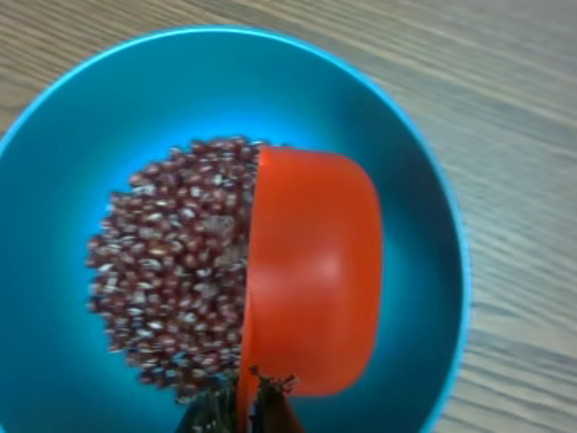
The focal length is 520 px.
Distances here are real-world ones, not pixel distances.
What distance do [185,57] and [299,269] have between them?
0.337 ft

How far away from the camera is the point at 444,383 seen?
0.155 meters

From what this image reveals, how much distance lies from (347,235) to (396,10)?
197mm

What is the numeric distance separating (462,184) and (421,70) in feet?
0.203

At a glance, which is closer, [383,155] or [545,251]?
[383,155]

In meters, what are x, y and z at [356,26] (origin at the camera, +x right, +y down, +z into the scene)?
(0.035, -0.099, 0.277)

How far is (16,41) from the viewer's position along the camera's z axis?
11.32 inches

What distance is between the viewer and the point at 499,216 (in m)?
0.262

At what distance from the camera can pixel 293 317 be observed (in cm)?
11.4

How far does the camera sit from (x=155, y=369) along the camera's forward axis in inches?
8.39

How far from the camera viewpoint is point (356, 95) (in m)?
0.173

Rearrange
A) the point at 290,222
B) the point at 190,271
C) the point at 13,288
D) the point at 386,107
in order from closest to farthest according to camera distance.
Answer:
the point at 290,222 → the point at 386,107 → the point at 13,288 → the point at 190,271

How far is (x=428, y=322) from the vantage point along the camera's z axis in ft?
0.582

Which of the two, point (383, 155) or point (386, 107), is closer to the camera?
point (386, 107)

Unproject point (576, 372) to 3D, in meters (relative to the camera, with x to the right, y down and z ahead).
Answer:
(0.134, 0.073, 0.252)

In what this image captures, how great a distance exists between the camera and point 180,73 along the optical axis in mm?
189

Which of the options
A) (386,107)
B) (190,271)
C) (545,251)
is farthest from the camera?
(545,251)

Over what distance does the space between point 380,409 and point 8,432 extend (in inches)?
4.86

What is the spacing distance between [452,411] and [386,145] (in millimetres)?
144

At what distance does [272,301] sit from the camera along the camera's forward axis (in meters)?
0.112

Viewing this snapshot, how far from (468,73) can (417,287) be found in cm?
13.5

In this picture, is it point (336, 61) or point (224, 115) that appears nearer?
point (336, 61)

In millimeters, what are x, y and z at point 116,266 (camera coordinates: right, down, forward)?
(-74, 21, 219)
